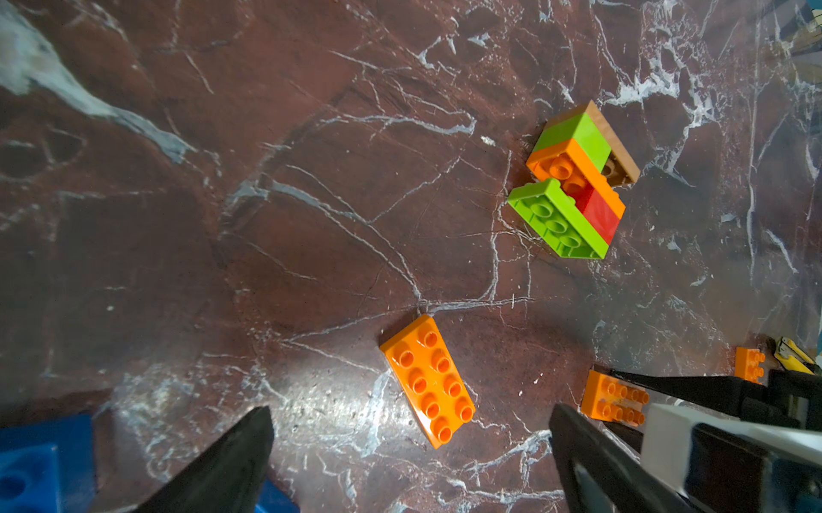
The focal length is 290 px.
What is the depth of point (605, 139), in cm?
17.9
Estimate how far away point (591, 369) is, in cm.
22.8
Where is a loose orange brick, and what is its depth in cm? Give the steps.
Pixel: (427, 381)
Endpoints: (403, 328), (457, 429)
Apparent size = √((457 − 403)² + (429 − 328)²) = 115 px
True size ≈ 6.6 cm
Depth = focal length × true size ÷ apparent size = 290 × 6.6 ÷ 115 = 16.6 cm
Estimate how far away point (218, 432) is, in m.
0.13
